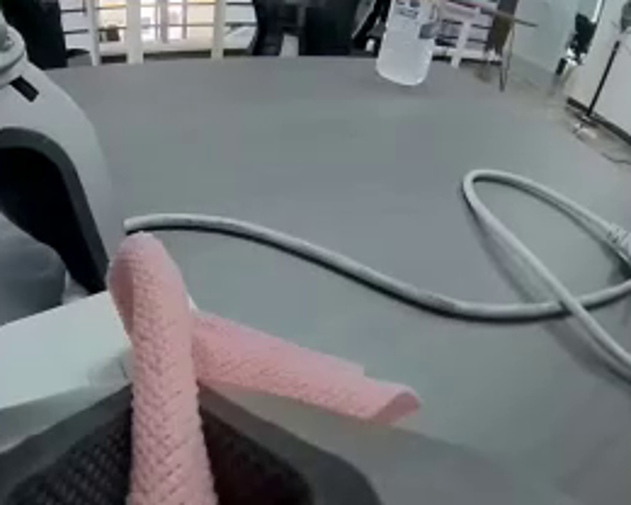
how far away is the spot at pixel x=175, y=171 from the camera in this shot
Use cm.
Approximately 24.7cm.

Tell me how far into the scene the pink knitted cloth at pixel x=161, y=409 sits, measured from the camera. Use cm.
8.0cm or so.

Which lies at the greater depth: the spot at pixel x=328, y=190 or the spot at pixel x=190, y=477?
The spot at pixel x=328, y=190 is the farther one.

